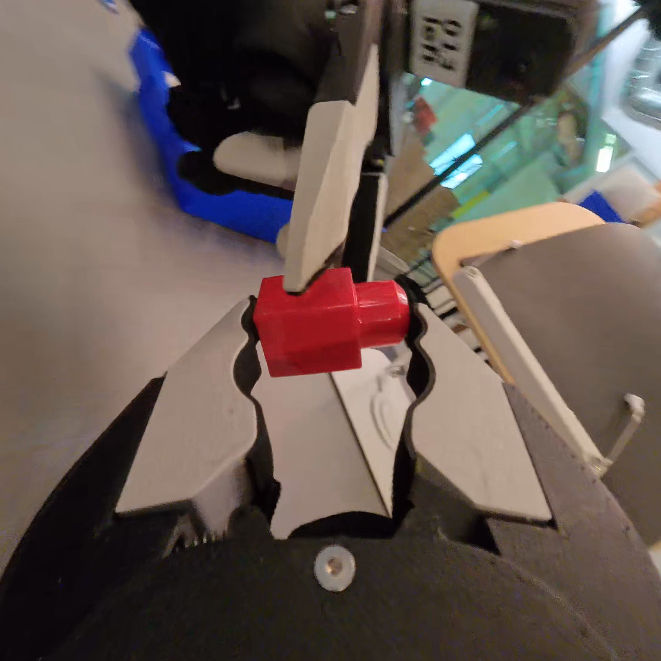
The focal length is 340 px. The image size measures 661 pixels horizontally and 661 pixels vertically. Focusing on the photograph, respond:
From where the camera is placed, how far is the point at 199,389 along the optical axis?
0.09m

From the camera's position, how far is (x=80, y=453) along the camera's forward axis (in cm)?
16.7

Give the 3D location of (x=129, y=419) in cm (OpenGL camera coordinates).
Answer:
(-4.7, -2.1, -7.8)

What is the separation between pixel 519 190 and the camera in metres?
4.74

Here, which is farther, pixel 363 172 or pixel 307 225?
pixel 363 172

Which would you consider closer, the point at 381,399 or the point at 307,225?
the point at 307,225

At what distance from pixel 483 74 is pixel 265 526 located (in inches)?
8.60

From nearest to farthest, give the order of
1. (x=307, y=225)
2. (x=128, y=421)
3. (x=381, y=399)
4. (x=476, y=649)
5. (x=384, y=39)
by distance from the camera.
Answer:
(x=476, y=649), (x=128, y=421), (x=307, y=225), (x=384, y=39), (x=381, y=399)

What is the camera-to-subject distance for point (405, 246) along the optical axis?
426.6 cm

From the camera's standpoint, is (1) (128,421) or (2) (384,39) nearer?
(1) (128,421)

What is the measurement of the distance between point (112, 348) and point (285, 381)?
14.5 cm

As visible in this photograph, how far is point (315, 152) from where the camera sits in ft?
0.37

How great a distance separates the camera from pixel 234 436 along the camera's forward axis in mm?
74

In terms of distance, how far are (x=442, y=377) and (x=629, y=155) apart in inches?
179.61

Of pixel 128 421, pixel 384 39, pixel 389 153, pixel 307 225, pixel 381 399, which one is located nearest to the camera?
pixel 128 421

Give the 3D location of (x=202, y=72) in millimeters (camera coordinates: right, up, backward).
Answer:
(-62, 125, -167)

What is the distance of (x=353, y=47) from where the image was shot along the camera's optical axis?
0.12 metres

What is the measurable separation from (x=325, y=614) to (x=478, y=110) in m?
6.15

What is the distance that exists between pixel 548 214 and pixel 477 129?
220.30 inches

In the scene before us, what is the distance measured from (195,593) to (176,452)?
1.18 inches

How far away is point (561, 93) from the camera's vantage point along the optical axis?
402.4cm

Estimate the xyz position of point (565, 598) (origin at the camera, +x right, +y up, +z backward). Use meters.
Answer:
(0.035, -0.040, -0.049)

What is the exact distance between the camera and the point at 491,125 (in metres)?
4.80
